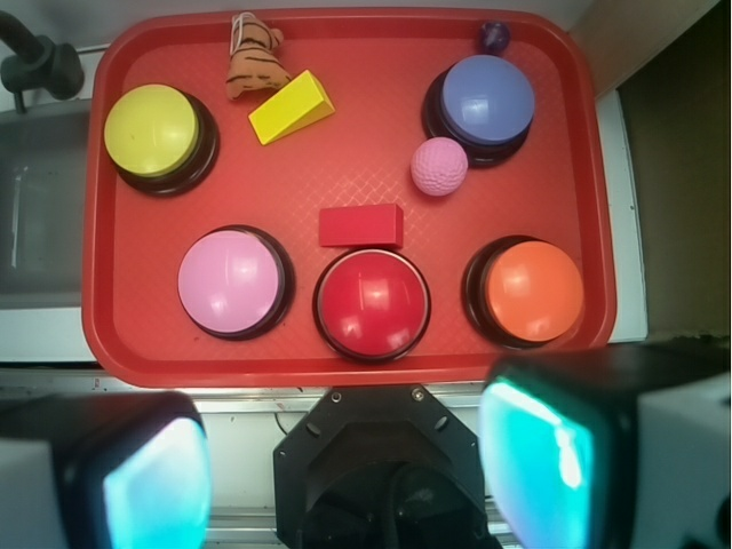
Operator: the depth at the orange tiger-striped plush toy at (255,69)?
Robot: I'd say 27.3 centimeters.
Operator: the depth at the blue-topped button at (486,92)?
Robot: I'd say 27.1 centimeters.
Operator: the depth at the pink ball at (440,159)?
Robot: I'd say 26.9 centimeters.
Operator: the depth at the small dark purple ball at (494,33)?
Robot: I'd say 28.9 centimeters.
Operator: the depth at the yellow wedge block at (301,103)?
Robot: I'd say 28.6 centimeters.
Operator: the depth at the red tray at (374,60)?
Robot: I'd say 31.0 centimeters.
